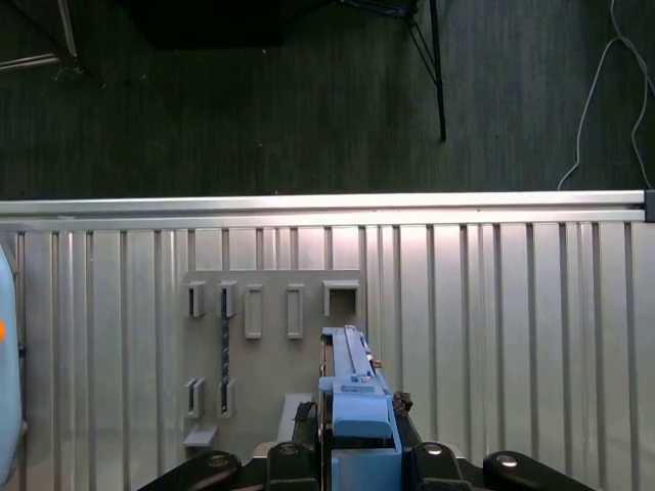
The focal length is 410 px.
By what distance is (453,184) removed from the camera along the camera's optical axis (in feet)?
4.256

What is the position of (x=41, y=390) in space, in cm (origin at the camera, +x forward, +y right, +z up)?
(46.2, -32.8, -16.0)

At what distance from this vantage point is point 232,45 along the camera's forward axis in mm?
1284

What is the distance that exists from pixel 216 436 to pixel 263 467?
391mm

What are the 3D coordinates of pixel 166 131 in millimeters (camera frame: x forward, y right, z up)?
(1286, -509, 382)

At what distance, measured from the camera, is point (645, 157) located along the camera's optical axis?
51.97 inches

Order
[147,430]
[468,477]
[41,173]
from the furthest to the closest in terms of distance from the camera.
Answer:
[41,173]
[147,430]
[468,477]

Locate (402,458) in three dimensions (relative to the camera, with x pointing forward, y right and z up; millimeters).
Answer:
(118, 22, -61)

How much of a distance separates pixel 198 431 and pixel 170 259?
194 millimetres

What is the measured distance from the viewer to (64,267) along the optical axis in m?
0.463

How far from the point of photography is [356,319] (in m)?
0.461

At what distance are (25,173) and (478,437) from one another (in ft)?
4.820

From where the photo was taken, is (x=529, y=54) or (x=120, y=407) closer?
(x=120, y=407)

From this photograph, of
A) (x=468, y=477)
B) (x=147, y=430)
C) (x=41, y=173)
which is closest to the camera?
(x=468, y=477)

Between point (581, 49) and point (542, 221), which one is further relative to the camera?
point (581, 49)

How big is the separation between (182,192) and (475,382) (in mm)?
1080

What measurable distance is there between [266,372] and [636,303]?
0.443 m

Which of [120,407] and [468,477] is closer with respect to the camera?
[468,477]

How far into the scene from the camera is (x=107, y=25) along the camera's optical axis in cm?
129.1

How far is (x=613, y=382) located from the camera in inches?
18.70

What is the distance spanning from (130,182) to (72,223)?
0.900 metres

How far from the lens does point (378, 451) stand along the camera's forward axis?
0.120 metres

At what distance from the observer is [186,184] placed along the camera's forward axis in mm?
1282
